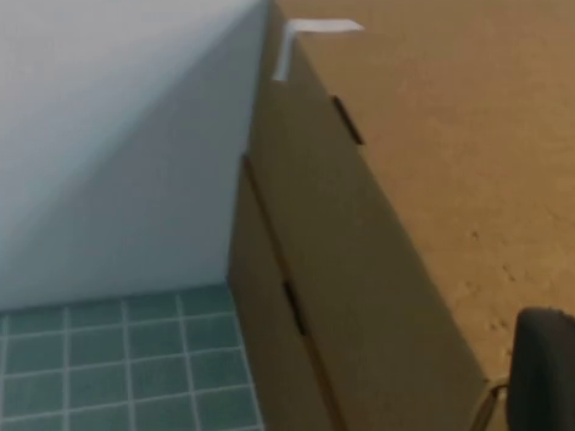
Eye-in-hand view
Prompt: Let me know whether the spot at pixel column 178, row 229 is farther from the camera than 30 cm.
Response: Yep.

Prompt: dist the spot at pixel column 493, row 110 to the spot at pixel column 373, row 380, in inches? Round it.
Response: I get 7 in.

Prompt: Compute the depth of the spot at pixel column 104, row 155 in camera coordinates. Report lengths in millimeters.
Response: The spot at pixel column 104, row 155 sits about 588 mm away.

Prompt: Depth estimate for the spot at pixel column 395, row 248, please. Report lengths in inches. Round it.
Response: About 14 in from the camera.

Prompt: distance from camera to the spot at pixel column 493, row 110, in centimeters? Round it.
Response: Somewhere near 43 cm.

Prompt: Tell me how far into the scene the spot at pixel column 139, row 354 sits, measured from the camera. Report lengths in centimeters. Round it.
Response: Somewhere near 63 cm.

